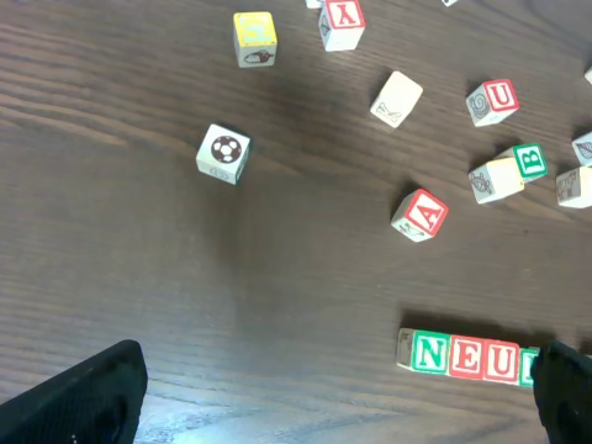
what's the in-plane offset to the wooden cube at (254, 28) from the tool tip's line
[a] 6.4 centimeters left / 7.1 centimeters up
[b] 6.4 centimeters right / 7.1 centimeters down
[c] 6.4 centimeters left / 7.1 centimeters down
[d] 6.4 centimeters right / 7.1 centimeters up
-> [a]
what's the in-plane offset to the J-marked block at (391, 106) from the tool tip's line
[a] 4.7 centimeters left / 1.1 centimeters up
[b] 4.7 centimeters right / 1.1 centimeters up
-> [b]
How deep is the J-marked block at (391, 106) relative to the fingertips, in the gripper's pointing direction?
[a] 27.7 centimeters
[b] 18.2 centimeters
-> [a]
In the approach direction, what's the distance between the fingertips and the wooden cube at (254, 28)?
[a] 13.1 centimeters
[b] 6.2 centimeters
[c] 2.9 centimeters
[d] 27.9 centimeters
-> [d]
